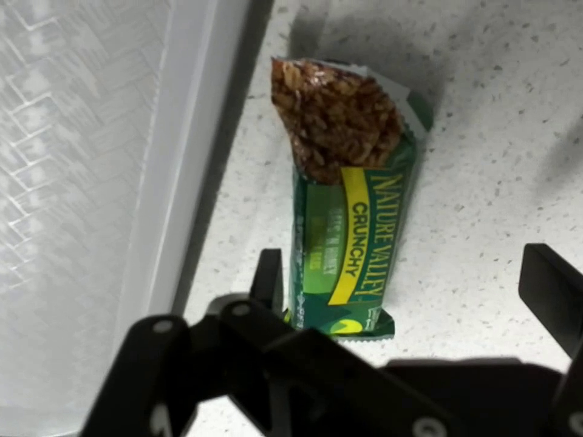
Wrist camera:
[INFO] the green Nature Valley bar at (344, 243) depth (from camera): 16.7 cm.
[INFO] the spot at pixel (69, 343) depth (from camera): 21.7 cm.
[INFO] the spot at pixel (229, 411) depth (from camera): 26.8 cm.
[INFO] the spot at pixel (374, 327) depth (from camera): 20.0 cm.
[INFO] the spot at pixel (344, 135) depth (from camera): 14.3 cm.
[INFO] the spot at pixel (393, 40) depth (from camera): 14.5 cm.
